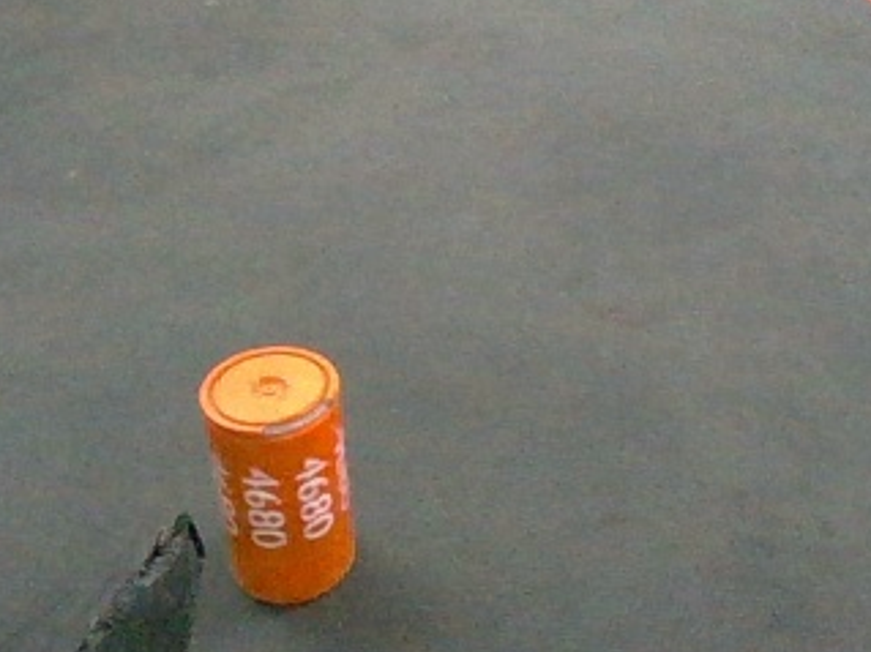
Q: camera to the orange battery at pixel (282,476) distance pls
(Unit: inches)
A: Around 13.9 inches.
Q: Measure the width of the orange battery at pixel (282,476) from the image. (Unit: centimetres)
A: My estimate is 4.3 centimetres.
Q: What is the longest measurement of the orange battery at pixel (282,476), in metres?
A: 0.091 metres or so.
